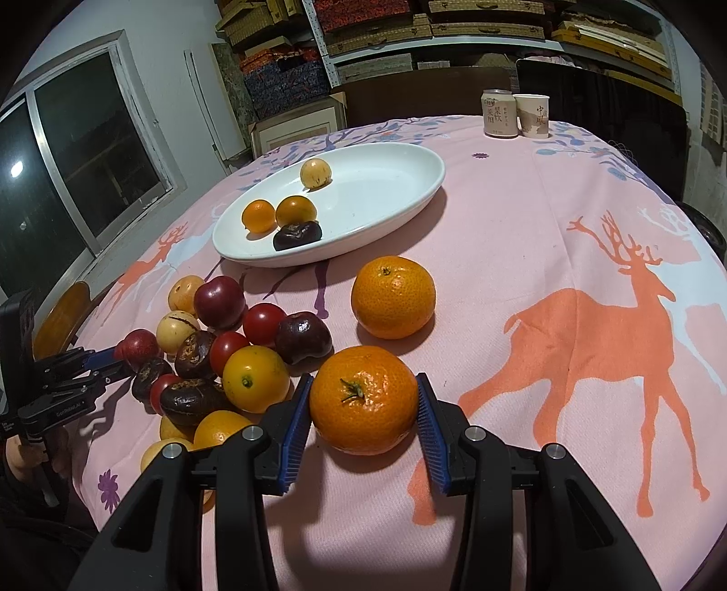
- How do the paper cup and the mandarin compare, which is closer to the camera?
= mandarin
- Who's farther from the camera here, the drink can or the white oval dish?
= drink can
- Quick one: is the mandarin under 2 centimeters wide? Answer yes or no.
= No.
